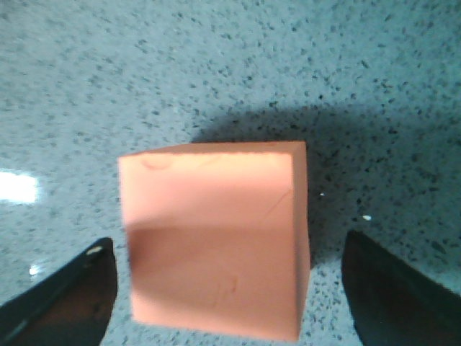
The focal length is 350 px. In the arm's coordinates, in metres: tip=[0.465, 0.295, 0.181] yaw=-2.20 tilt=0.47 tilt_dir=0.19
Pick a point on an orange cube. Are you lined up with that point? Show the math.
Orange cube: pixel (215, 212)
Spot straight below the gripper: (235, 261)
Error right in the image ≈ 0.000 m
Error up in the image ≈ 0.019 m
Image right, in the arm's axes = (cos(yaw), sin(yaw)) = (cos(-2.20), sin(-2.20)) = (-0.589, -0.808)
Image up, in the arm's axes = (-sin(yaw), cos(yaw)) = (0.808, -0.589)
Move = error right × image right + error up × image up = 0.000 × (-0.589, -0.808) + 0.019 × (0.808, -0.589) = (0.015, -0.011) m
Target = tip + move = (0.465, 0.295) + (0.015, -0.011) = (0.480, 0.284) m
Distance to move = √(0.015² + (-0.011)²) = 0.019 m
Lined up (within 0.02 m)? 0.019 < 0.02, so yes
